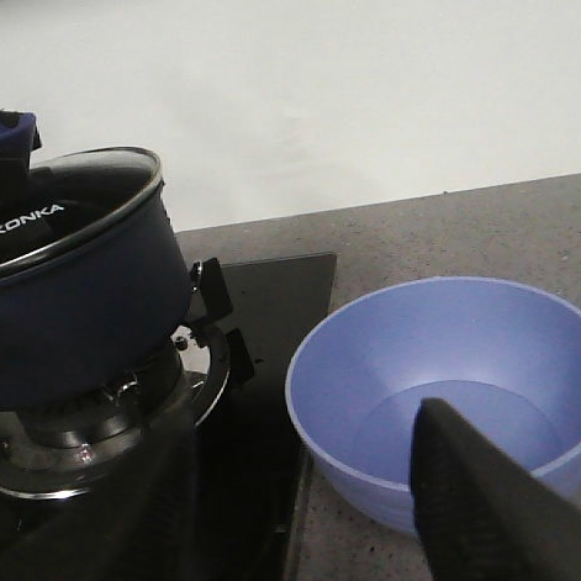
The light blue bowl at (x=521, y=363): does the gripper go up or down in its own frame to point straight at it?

down

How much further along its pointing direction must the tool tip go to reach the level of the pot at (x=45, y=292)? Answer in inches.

7.2

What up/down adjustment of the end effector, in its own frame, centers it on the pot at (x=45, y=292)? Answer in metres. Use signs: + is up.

-0.040

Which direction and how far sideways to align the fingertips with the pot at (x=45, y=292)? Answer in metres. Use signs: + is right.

-0.128

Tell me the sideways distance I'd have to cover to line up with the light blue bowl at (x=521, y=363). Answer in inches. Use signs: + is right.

4.8

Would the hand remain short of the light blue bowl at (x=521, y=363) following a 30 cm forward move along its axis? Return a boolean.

False

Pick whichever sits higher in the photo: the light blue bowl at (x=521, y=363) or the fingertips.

The light blue bowl at (x=521, y=363)

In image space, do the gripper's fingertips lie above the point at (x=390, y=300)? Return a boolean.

False

